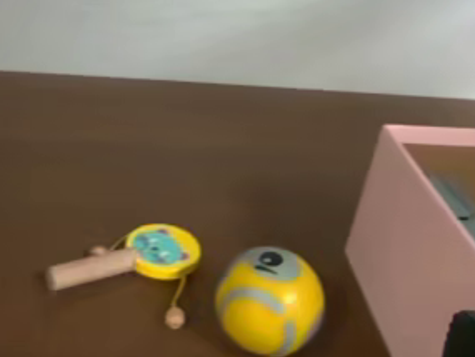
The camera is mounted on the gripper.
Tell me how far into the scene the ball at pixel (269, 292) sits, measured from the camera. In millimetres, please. 275 mm
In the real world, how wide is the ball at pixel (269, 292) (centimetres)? 6 cm
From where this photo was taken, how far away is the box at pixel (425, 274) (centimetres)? 28 cm
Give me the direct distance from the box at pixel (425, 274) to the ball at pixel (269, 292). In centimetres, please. 8 cm
